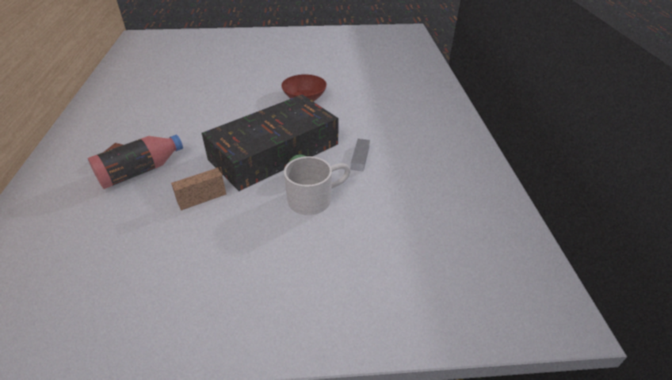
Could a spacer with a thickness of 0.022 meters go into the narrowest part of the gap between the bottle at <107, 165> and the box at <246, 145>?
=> yes
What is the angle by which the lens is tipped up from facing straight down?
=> 49°
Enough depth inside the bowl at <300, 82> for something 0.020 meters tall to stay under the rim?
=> yes
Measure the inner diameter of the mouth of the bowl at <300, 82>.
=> 0.100 meters
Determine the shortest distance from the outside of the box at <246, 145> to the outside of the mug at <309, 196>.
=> 0.056 meters
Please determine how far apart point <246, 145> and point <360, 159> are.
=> 0.210 meters
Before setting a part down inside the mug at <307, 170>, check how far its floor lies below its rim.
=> 0.061 meters
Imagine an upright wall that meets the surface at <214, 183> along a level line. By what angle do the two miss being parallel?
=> 0°
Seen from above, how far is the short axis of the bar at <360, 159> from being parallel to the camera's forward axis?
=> 79°
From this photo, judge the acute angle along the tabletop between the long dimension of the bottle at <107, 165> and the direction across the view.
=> 40°
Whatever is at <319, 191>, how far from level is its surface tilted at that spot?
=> 89°
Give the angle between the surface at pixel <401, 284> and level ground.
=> 0°
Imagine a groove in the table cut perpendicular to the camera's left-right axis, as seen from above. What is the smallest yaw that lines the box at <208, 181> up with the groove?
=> 59°
